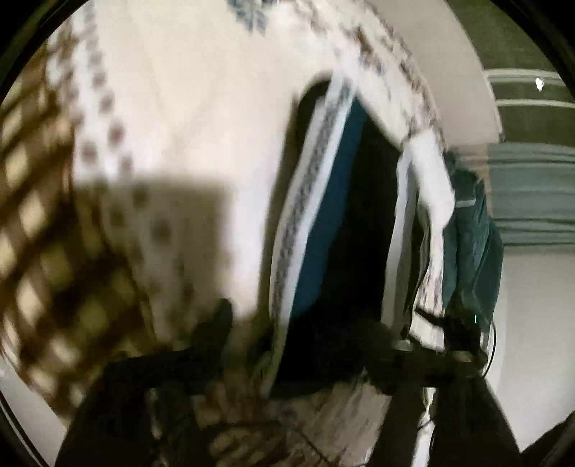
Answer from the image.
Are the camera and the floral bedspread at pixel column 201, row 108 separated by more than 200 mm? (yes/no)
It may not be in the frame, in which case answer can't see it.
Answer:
No.
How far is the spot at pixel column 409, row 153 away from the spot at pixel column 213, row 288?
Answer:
Around 455 mm.
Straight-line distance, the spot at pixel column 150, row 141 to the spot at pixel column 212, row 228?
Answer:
Around 73 mm.
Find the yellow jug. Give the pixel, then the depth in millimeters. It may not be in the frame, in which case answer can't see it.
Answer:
can't see it
